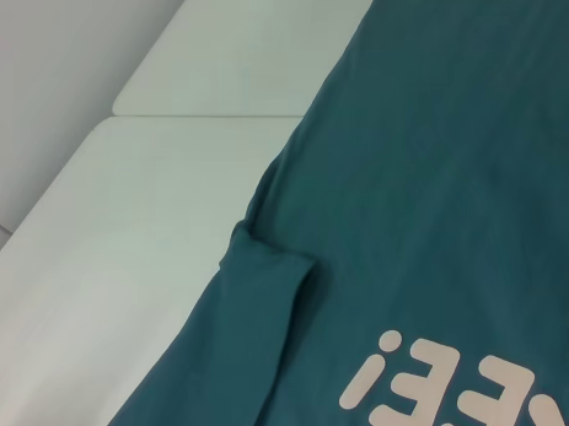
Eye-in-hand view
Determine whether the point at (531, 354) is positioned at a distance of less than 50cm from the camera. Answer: yes
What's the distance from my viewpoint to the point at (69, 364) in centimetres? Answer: 60.4
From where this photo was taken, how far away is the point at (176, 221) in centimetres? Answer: 63.6
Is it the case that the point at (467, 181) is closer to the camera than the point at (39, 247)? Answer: yes
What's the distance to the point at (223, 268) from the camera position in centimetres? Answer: 53.6
